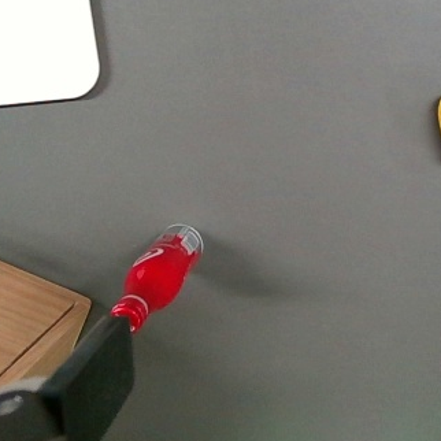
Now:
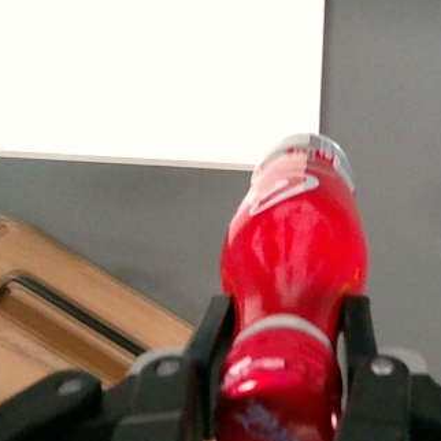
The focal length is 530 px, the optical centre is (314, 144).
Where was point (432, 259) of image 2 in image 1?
[230, 166]
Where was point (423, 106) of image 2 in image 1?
[193, 19]
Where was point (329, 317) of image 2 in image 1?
moved
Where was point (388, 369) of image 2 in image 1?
on the gripper
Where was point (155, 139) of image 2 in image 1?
out of view
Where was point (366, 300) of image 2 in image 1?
on the gripper
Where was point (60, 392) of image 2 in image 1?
on the gripper
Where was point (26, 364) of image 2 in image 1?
out of view
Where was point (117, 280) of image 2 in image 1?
out of view
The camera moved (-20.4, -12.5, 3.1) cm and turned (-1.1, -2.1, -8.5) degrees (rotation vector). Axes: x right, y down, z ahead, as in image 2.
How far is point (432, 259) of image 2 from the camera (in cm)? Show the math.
Match in image 1: (230, 166)
Lens distortion: small
Without the rotation = (230, 166) rotated by (1.1, 2.1, 8.5) degrees = (248, 145)
Shift in x = 248 - 432 = -184 px
Pixels from centre = 248 - 314 = -66 px
Depth = (focal length * move right - pixels from centre * move ahead) / shift = (530 * (-20.4) - (-66) * 3.1) / (-184) = (-10812 - (-204.6)) / (-184) = -10607.4 / (-184) = 57.6 cm
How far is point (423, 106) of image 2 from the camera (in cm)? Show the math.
Match in image 1: (193, 19)
Lens distortion: small
Without the rotation = (193, 19) rotated by (1.1, 2.1, 8.5) degrees = (233, -6)
Shift in x = 233 - 423 = -190 px
Pixels from centre = 233 - 314 = -81 px
Depth = (focal length * move right - pixels from centre * move ahead) / shift = (530 * (-20.4) - (-81) * 3.1) / (-190) = (-10812 - (-251.1)) / (-190) = -10560.9 / (-190) = 55.6 cm
